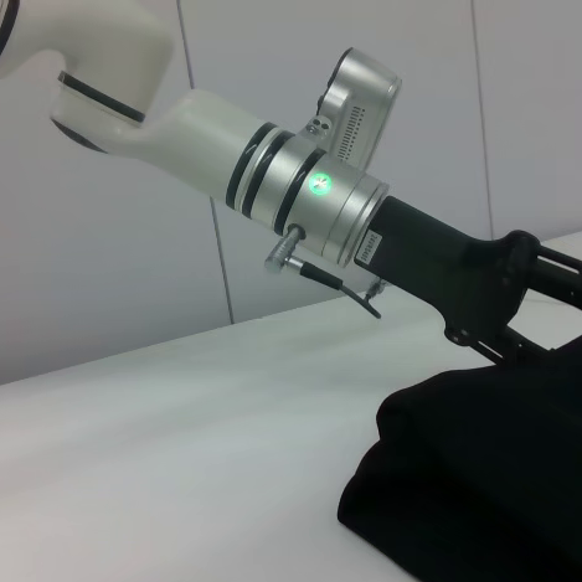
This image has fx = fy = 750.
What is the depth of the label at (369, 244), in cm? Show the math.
Physical span ≈ 2.1 cm
Endpoints: (361, 262), (375, 233)
Span in pixels = √((375 - 361)² + (262 - 233)²) = 32 px
Depth = focal length · physical span / span in pixels = 750 · 2.1 / 32 = 49.2 cm
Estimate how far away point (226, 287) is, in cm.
91.9
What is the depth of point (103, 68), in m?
0.50
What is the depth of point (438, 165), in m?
1.02
